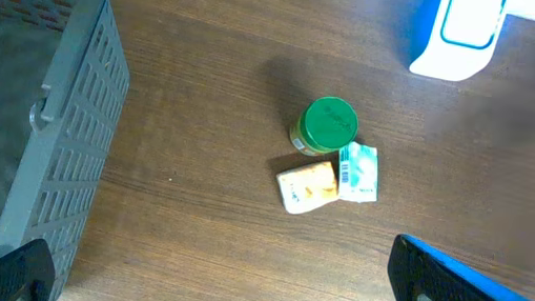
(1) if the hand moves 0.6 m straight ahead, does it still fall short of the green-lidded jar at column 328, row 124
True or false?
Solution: False
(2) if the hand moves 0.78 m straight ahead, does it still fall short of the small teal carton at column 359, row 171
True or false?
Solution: False
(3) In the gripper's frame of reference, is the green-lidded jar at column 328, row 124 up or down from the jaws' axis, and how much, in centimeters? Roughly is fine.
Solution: The gripper should go 10 cm down.
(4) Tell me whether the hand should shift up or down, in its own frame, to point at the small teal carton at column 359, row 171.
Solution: Move down.
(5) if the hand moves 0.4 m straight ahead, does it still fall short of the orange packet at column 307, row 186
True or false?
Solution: False
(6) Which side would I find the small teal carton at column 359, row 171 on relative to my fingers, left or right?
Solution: The answer is right.
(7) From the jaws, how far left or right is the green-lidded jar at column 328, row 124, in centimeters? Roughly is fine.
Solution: Approximately 13 cm to the right.
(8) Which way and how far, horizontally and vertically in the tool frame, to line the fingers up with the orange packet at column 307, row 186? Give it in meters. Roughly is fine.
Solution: The gripper should go 0.11 m to the right and 0.19 m down.
